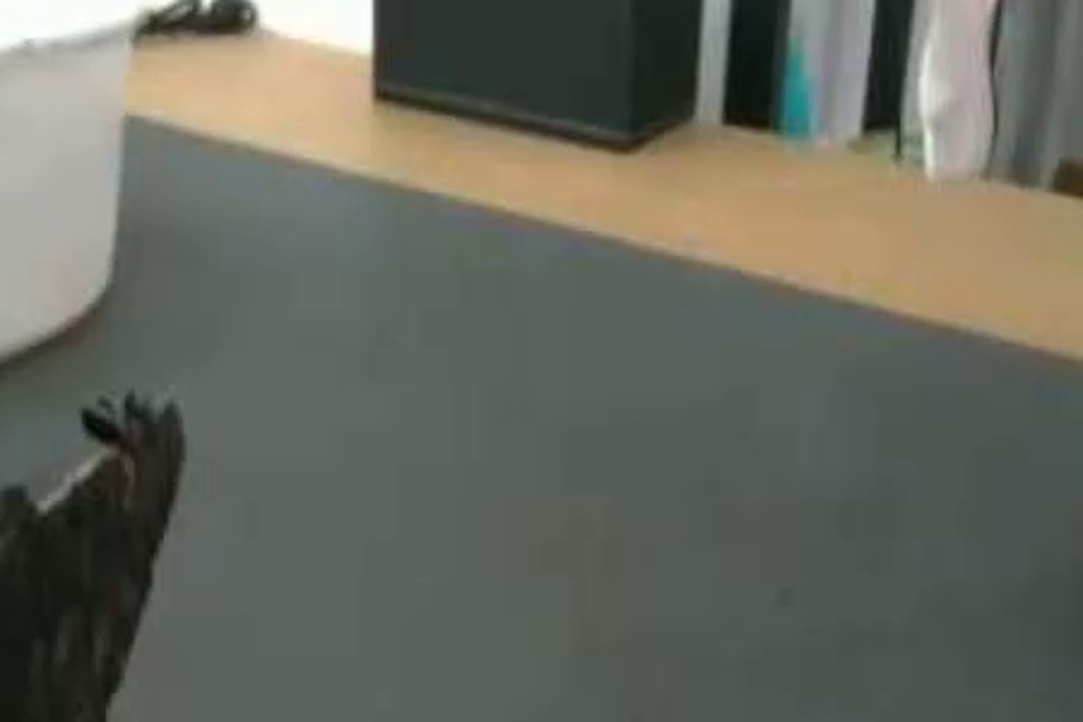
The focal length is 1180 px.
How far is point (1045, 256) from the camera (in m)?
0.641
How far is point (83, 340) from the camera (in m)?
0.485
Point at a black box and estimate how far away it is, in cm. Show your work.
Position in the image: (540, 30)
Endpoints: (377, 7), (697, 48)
Apparent size = √((697 − 377)² + (48 − 7)²) = 323 px
Physical size ≈ 22.1 cm
Depth = focal length × physical size ÷ apparent size = 1180 × 22.1 ÷ 323 = 80.7 cm
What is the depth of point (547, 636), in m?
0.342
